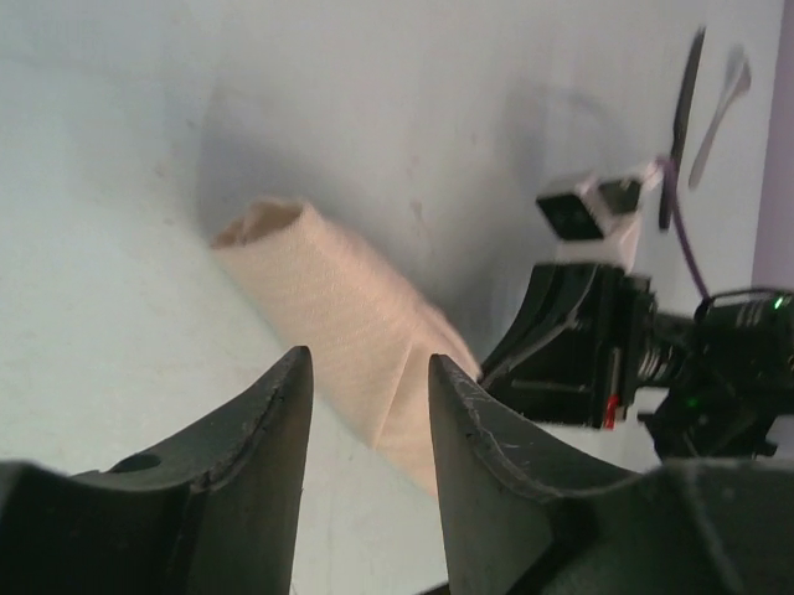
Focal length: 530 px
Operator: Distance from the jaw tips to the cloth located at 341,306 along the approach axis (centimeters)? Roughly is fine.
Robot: 7
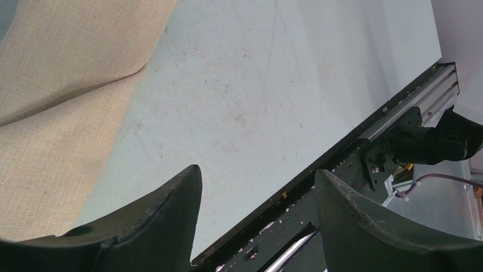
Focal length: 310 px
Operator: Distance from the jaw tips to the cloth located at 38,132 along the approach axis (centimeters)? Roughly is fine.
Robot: 6
